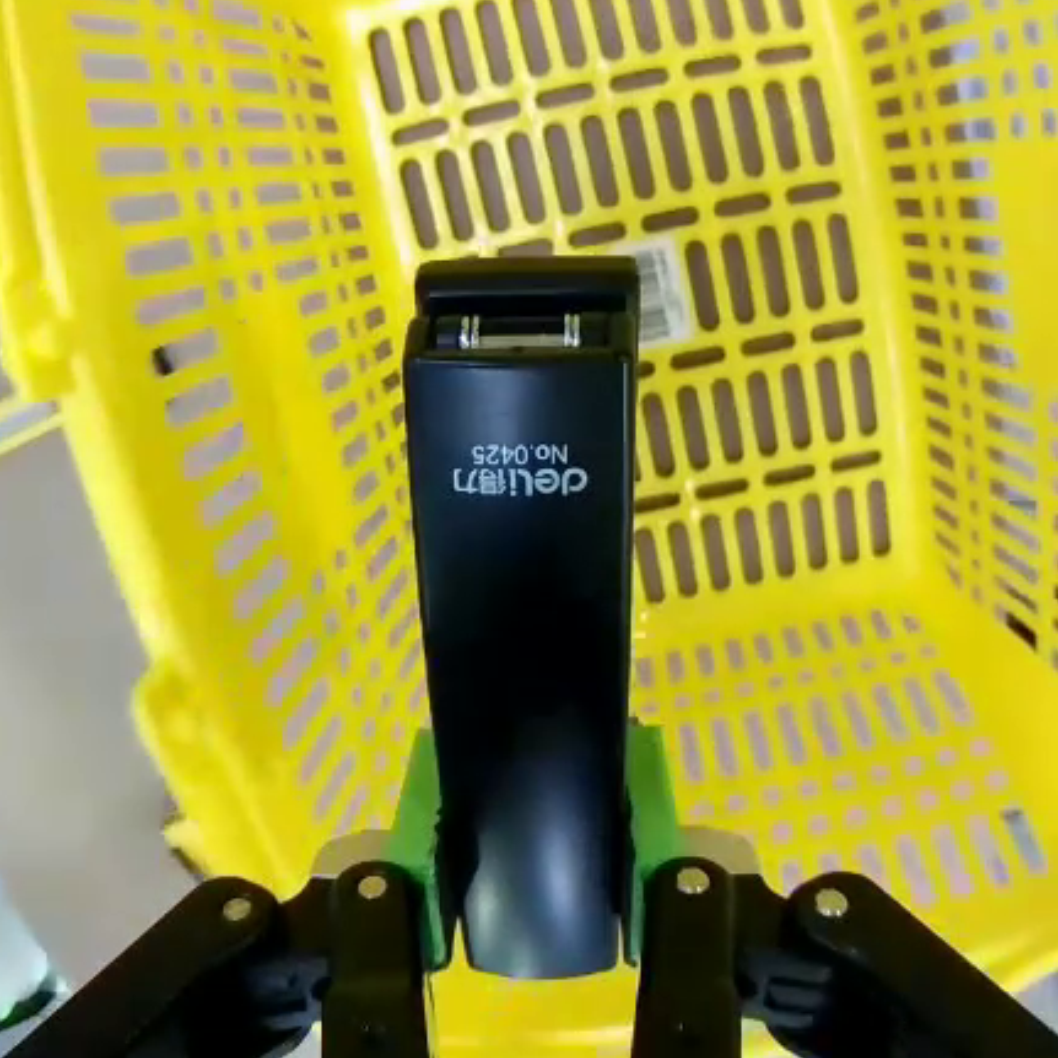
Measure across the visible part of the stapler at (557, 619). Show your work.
Actual size: about 2.5 cm
Edge pixels: (420, 619), (632, 619)
Apparent size = 632 - 420 = 212 px
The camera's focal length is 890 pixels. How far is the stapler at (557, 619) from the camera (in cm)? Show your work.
Distance = focal length * actual size / apparent size = 890 * 2.5 / 212 = 10.5 cm
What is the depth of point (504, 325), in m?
0.105
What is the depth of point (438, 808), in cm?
11.9
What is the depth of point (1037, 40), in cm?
18.4
